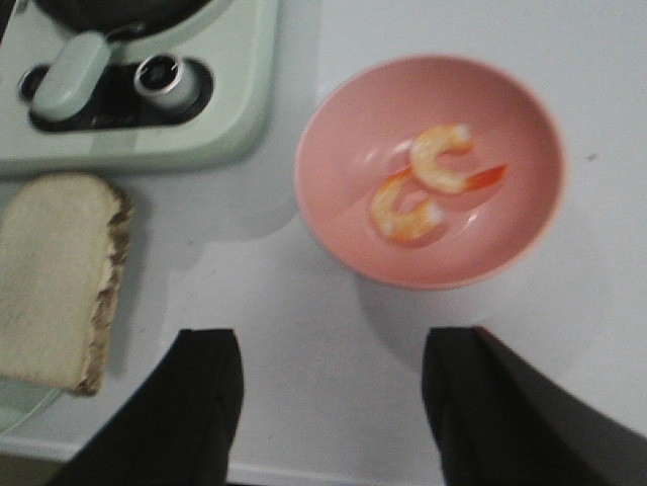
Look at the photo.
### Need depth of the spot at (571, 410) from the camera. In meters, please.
Roughly 0.079 m from the viewpoint.

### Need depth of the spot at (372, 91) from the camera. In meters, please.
Roughly 0.284 m from the viewpoint.

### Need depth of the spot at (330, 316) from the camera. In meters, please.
Roughly 0.297 m from the viewpoint.

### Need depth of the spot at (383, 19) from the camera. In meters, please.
Roughly 0.361 m from the viewpoint.

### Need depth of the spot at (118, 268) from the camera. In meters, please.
Roughly 0.309 m from the viewpoint.

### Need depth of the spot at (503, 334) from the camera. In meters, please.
Roughly 0.269 m from the viewpoint.

